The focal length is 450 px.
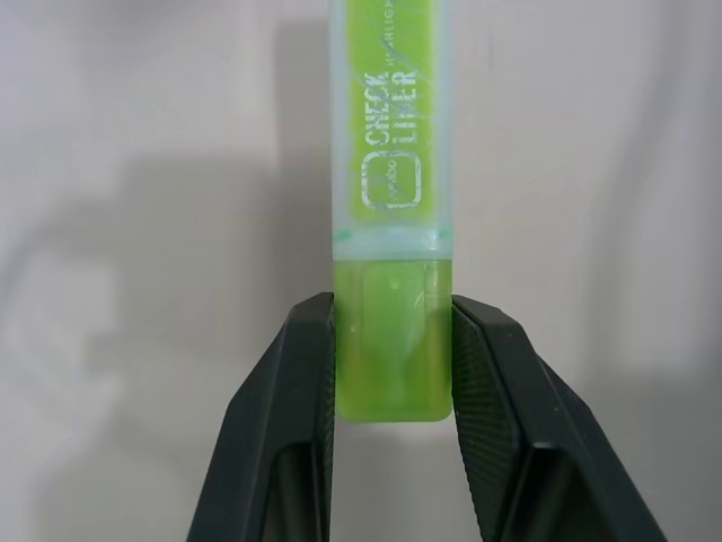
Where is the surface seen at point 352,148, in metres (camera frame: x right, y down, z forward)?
(-0.002, -0.024, 0.086)

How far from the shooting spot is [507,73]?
0.136 metres

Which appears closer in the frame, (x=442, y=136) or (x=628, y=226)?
(x=442, y=136)

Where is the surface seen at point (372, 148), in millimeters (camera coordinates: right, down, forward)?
(2, -24, 85)

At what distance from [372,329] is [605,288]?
7.8 centimetres

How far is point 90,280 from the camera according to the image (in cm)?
14.7

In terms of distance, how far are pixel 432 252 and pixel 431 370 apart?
23mm

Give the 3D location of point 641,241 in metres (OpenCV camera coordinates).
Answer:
(0.080, -0.009, 0.126)

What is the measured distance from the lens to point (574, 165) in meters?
0.131

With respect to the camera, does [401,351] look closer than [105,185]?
Yes

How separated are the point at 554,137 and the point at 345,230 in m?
0.083

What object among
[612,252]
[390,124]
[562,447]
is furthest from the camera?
[612,252]

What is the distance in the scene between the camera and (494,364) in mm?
68

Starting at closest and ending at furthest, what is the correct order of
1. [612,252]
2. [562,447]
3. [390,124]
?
[562,447]
[390,124]
[612,252]

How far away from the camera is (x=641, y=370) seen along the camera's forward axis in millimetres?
121

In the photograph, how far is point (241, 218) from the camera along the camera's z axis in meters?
0.141

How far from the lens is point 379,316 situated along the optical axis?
8.7 cm

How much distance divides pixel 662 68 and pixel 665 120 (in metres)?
0.016

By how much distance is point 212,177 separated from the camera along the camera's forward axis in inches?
5.71

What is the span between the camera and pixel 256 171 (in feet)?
0.469

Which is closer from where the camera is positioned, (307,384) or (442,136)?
(307,384)

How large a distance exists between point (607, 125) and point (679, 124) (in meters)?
0.020
